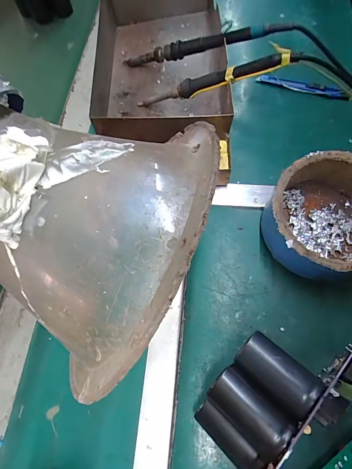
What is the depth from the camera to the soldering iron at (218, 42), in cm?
37.6
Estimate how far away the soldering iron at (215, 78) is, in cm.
34.7
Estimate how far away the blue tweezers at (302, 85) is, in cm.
40.4
